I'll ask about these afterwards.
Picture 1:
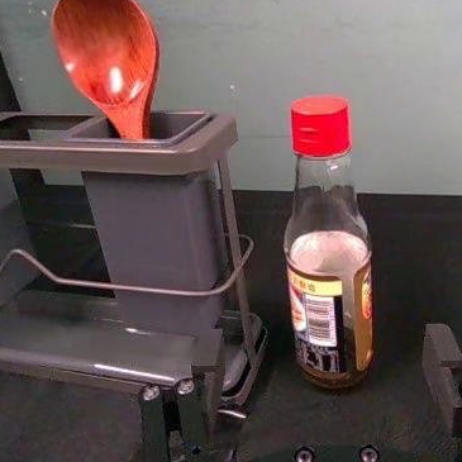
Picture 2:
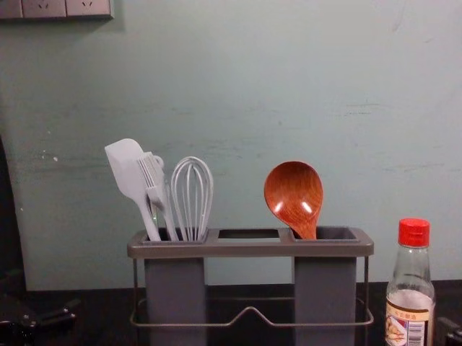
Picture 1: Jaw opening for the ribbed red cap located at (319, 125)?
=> 28 millimeters
